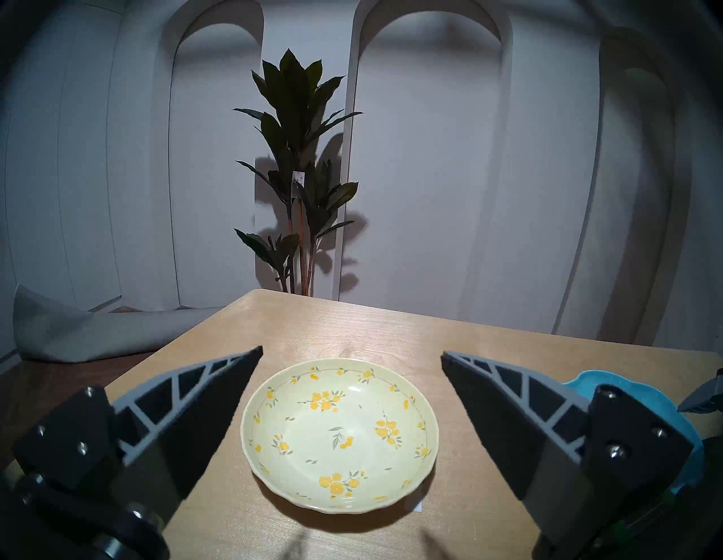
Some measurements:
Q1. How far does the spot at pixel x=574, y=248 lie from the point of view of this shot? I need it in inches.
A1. 52.0 in, roughly.

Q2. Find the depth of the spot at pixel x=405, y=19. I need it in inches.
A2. Close to 50.8 in.

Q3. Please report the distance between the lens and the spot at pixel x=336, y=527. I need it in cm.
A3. Roughly 18.1 cm from the viewpoint.

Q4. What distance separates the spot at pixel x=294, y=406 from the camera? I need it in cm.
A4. 28.6 cm or so.

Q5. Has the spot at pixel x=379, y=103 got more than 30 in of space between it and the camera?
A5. Yep.

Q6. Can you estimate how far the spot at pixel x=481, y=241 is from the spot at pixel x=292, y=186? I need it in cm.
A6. Approximately 103.8 cm.

